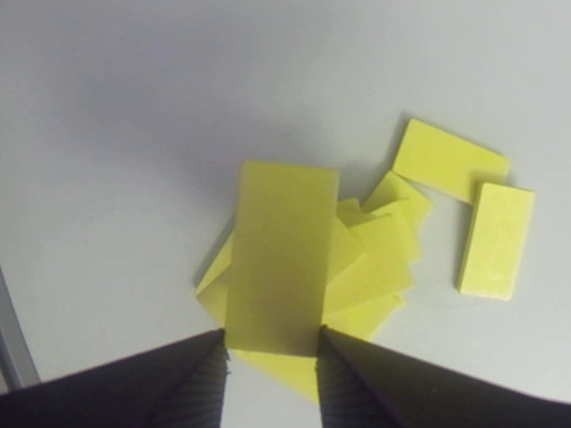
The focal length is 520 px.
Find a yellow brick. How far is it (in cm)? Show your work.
Pixel: (280, 255)
Opposite edges: (267, 352), (291, 165)
Size in pixels = sqrt((291 - 267)**2 + (352 - 165)**2) = 189 px
Actual size ~ 4.8 cm
Depth = focal length * actual size / size in pixels = 520 * 4.8 / 189 = 13.2 cm
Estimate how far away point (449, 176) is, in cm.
18.1
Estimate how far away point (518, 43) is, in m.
0.184
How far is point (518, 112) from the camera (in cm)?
18.4
